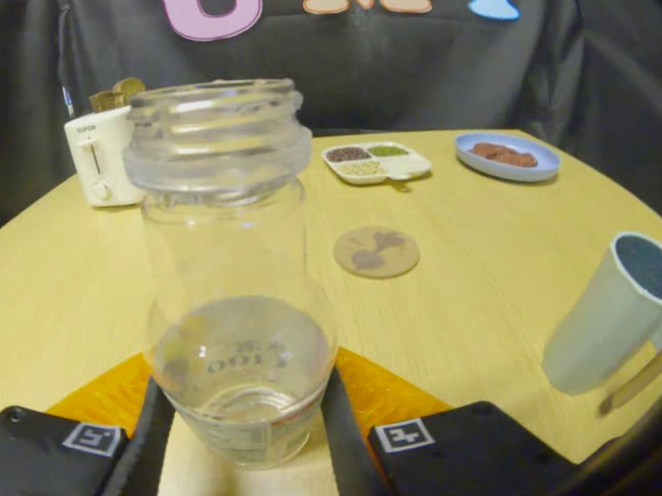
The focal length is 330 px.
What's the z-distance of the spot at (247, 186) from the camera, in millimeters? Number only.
68
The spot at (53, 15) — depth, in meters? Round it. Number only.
0.42
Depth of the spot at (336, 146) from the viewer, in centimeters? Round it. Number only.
53
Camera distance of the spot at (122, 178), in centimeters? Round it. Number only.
38
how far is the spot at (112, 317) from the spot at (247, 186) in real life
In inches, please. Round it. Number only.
11
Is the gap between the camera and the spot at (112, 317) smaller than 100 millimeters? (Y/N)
N
